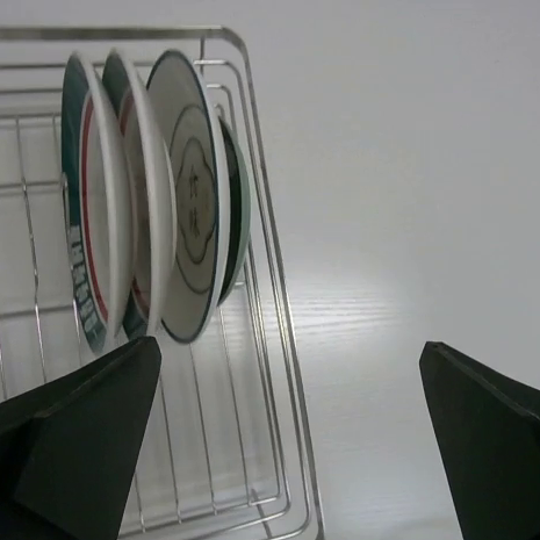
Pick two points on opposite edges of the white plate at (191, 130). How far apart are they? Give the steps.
Physical size ≈ 17.0 cm
Edges: (183, 55), (200, 331)
Apparent size = √((200 - 183)² + (331 - 55)²) = 277 px
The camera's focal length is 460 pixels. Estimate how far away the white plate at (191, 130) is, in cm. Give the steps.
Distance = focal length · physical size / apparent size = 460 · 17.0 / 277 = 28.2 cm
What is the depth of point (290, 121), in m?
0.470
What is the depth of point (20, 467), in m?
0.074
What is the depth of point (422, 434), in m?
0.462
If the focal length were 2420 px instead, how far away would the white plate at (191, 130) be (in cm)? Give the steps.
Distance = focal length · physical size / apparent size = 2420 · 17.0 / 277 = 148.5 cm
